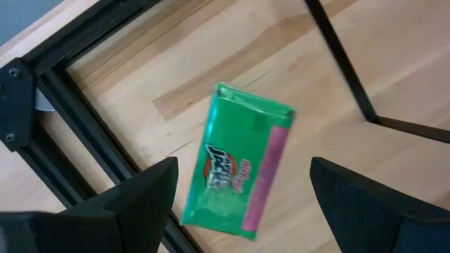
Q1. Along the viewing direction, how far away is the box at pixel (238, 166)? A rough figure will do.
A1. Looks like 4 inches.

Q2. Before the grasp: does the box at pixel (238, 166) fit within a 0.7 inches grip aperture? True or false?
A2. False

